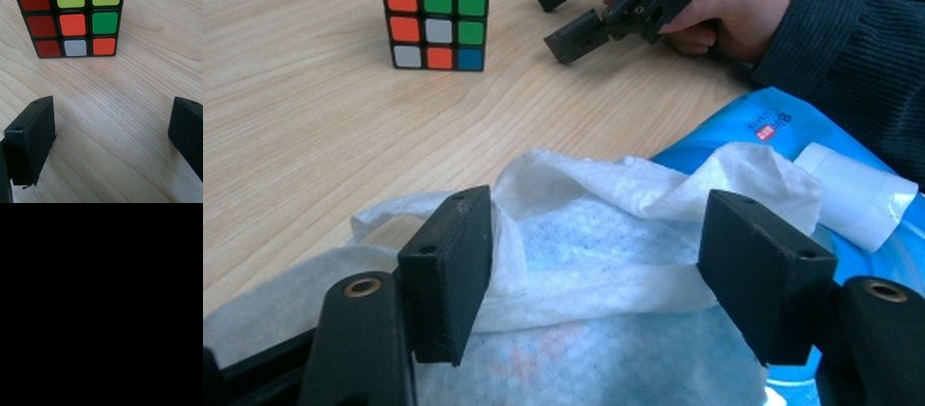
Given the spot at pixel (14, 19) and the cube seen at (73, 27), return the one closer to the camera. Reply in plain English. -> The cube seen at (73, 27) is in front.
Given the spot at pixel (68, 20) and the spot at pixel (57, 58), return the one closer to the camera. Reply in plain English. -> The spot at pixel (68, 20) is in front.
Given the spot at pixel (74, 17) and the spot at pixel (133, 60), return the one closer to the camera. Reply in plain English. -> The spot at pixel (74, 17) is in front.
